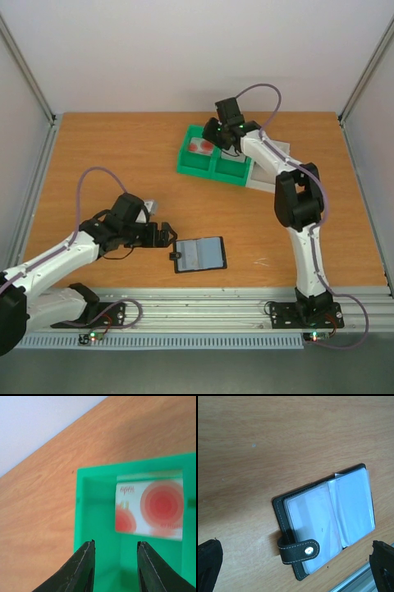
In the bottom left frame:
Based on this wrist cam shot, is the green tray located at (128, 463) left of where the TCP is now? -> No.
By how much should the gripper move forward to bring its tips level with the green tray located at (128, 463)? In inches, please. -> 2.4 inches.
